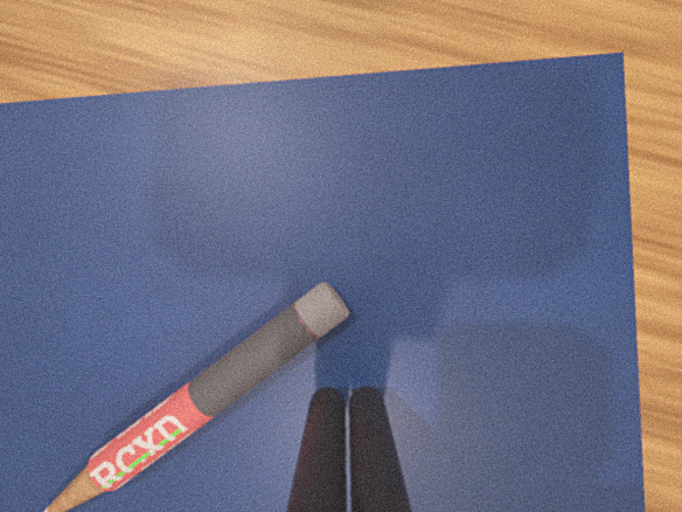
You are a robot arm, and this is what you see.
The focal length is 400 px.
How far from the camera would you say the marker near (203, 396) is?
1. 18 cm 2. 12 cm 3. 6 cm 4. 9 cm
2.
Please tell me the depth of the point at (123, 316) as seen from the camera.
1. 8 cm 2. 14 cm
2.
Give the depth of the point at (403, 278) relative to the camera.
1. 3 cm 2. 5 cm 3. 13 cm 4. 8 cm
3.
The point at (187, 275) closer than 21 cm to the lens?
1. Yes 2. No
1.
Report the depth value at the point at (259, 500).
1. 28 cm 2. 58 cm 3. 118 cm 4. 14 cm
4.
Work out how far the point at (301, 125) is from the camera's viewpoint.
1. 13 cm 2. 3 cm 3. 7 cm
1.
